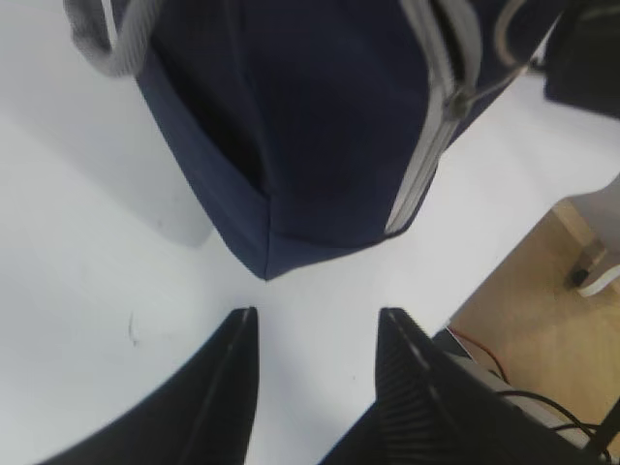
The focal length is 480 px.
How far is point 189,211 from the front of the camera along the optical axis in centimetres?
34.2

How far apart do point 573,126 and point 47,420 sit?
1.582 ft

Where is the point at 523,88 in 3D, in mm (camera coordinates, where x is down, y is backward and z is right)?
(-117, -438, 195)

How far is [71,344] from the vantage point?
0.308m

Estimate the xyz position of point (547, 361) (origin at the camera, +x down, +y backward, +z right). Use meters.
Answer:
(0.374, -1.237, 0.611)

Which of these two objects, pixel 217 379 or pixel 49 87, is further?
pixel 49 87

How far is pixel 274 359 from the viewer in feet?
1.127

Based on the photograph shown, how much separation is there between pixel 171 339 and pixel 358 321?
0.451 ft

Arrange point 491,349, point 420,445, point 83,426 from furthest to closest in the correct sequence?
1. point 491,349
2. point 83,426
3. point 420,445

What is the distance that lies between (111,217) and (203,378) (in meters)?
0.271

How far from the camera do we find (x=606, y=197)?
1.148 metres

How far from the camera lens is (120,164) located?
333 millimetres

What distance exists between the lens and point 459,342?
3.531ft

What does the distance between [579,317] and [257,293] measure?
1.223 meters

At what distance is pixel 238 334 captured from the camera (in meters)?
0.100

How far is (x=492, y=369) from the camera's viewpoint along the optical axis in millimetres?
1185

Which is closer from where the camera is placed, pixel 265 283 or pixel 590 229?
pixel 265 283
